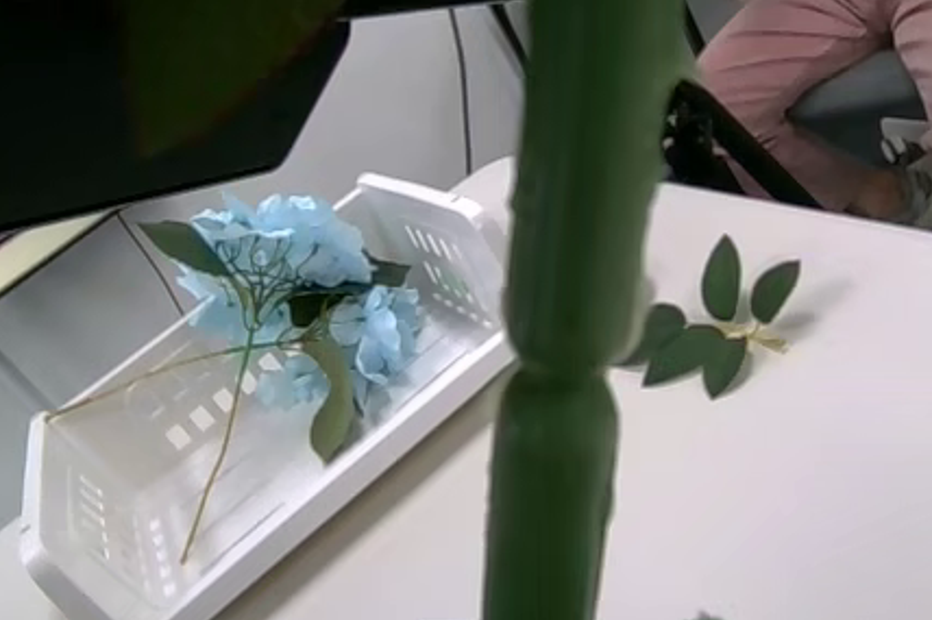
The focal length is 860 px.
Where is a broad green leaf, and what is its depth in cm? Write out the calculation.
Location: (719, 288)
Edges: (720, 242), (720, 318)
Size in the image = 318 - 242 = 76 px
Physical size ≈ 5.2 cm
Depth = focal length · physical size / size in the image = 860 · 5.2 / 76 = 58.8 cm
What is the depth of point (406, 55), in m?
2.550
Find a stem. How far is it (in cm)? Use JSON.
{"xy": [249, 344], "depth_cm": 71.7}
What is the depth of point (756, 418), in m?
0.471
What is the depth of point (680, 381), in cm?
52.9
